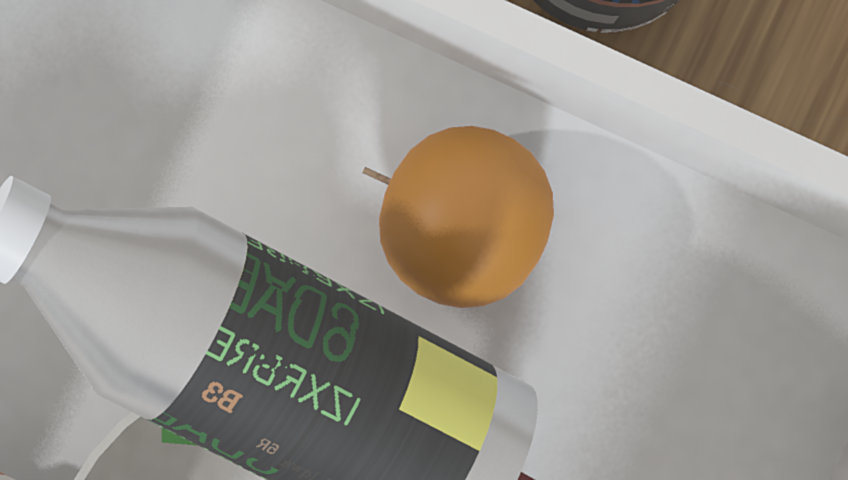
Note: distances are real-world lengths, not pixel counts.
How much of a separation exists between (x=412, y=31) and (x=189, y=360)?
7.15 inches

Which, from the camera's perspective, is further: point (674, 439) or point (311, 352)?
point (674, 439)

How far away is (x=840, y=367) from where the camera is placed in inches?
39.99

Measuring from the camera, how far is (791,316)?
3.333ft

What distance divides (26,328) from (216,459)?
84mm

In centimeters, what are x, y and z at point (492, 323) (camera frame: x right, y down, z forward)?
(2.5, 3.0, 101.6)

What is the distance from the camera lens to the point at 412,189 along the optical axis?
961 mm

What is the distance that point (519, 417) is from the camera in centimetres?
87.4

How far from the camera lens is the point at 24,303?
1.016m

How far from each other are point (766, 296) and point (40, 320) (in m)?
0.262

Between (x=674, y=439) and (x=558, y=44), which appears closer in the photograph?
(x=558, y=44)

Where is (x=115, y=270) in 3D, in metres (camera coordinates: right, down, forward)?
(-0.092, 0.009, 0.838)

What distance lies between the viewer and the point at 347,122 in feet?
3.335

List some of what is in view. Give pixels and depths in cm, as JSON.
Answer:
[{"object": "bottle", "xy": [258, 349], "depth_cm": 84.2}]

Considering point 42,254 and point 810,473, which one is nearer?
point 42,254

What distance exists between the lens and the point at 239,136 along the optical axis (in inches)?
40.02

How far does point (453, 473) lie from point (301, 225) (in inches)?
7.12

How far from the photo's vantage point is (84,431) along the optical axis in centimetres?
101.6
